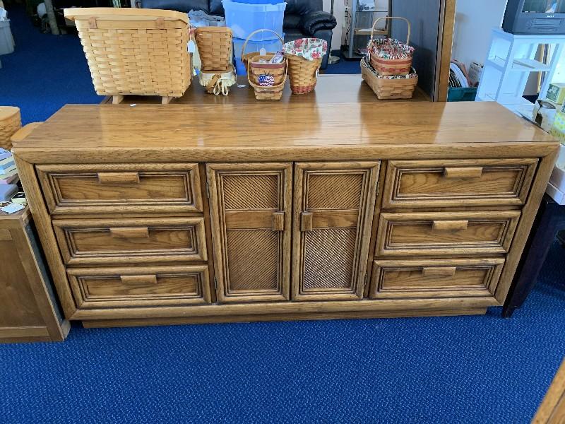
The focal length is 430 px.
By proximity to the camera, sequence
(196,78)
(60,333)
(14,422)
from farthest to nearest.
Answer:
(196,78)
(60,333)
(14,422)

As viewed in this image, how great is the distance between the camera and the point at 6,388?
1.40m

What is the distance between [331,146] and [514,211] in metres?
0.68

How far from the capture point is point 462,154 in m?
1.31

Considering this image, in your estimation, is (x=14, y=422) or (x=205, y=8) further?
(x=205, y=8)

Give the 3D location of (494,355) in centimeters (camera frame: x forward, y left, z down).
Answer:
(153, -76, 51)

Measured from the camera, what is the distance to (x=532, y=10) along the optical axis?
2.85m

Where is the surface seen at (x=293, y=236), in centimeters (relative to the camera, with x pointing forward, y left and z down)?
(144, -4, 8)

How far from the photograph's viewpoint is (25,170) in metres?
1.25

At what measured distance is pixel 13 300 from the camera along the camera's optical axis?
4.72 feet

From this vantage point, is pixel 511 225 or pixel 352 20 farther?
pixel 352 20

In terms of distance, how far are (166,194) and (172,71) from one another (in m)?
0.48

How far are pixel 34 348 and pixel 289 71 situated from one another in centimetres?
138

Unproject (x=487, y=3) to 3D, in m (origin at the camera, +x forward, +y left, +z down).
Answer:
(3.53, -1.69, -1.71)

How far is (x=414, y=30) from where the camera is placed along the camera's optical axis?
1801 mm

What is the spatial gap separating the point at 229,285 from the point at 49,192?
65cm

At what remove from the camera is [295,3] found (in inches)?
188

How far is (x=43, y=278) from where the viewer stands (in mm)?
1405

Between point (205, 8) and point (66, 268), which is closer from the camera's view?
point (66, 268)

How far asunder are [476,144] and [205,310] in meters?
1.07

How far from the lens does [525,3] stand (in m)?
2.82

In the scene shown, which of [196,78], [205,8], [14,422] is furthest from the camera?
[205,8]

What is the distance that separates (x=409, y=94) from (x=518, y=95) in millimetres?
1979
